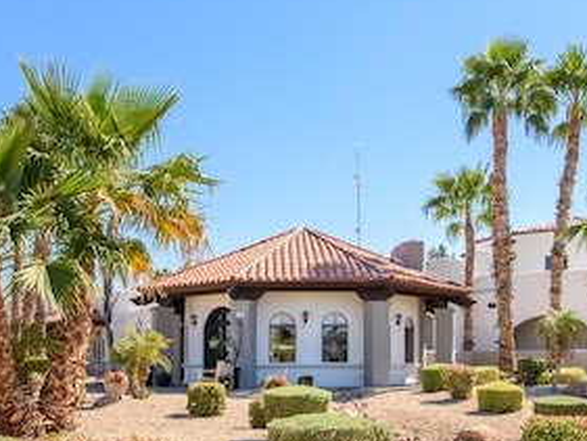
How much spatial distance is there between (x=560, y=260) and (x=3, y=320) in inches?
800

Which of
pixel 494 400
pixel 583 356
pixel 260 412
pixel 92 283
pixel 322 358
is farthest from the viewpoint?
pixel 583 356

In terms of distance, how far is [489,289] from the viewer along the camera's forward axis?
129ft

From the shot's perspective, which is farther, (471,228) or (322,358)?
(471,228)

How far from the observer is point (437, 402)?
64.1 feet

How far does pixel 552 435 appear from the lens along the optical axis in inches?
325

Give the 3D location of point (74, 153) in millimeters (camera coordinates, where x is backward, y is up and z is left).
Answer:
(-12559, 1067, 3518)

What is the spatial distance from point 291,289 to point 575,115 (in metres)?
11.8

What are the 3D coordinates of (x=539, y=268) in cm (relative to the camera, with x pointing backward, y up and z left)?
(-4304, -273, -1393)

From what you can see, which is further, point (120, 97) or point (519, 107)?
point (519, 107)

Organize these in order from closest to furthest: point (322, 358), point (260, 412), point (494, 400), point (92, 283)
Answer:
1. point (92, 283)
2. point (260, 412)
3. point (494, 400)
4. point (322, 358)

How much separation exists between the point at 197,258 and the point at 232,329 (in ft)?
36.8

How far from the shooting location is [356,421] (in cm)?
816

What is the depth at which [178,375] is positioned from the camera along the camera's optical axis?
26.3m

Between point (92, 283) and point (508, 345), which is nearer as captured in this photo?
point (92, 283)

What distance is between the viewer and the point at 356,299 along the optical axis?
24.7 meters

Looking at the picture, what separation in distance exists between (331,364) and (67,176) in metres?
14.6

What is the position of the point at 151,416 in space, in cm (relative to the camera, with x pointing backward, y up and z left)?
(-1684, -428, 308)

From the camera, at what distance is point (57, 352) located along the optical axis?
1248 cm

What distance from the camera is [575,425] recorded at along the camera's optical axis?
8405 millimetres

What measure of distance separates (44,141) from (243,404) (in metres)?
9.22

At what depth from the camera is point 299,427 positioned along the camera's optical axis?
25.6 ft

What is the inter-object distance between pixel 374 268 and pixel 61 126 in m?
14.0
